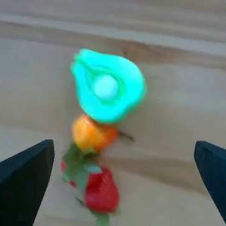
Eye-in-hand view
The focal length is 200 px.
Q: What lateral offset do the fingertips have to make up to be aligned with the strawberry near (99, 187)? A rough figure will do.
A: Taken left-right from the claw, the strawberry near (99, 187) is located 15 millimetres to the left.
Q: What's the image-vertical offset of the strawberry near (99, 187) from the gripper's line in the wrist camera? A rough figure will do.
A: In the gripper's frame, the strawberry near (99, 187) sits relative to its pointing line, up or down, at 60 millimetres down.
